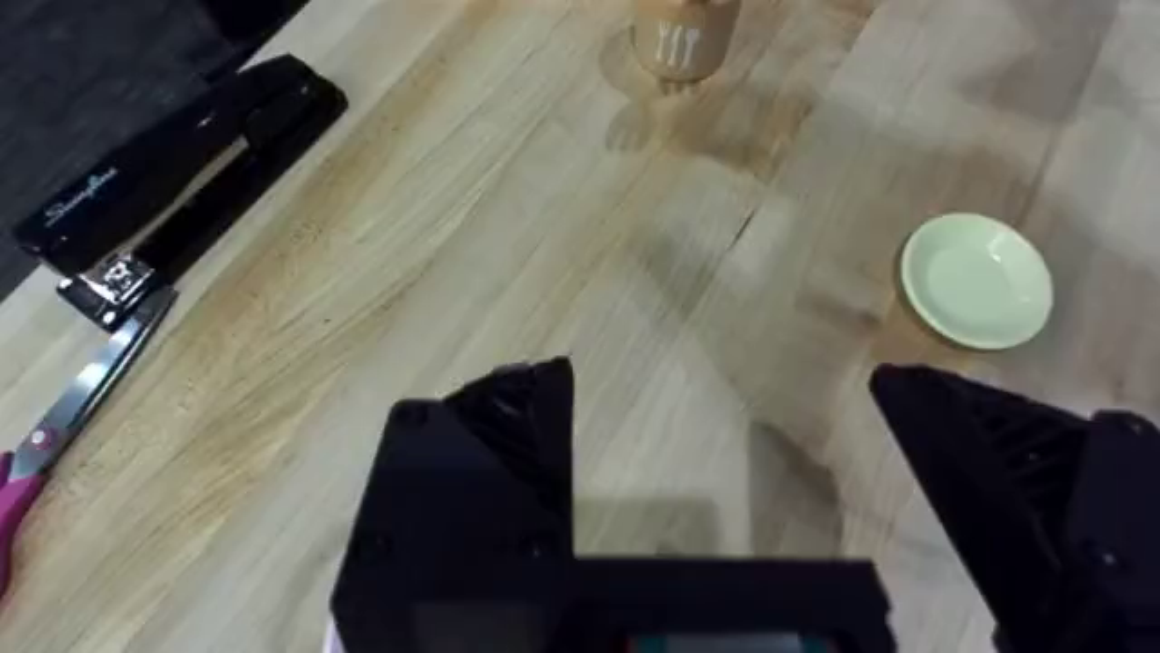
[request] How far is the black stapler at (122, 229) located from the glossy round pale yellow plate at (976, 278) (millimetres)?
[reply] 442 mm
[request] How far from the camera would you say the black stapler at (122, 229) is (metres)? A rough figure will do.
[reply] 0.32 m
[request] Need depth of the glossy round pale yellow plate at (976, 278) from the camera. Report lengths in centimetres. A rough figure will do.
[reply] 36 cm
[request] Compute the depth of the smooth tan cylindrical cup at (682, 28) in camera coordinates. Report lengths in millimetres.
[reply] 375 mm
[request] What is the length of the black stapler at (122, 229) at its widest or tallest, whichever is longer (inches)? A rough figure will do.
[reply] 7 in
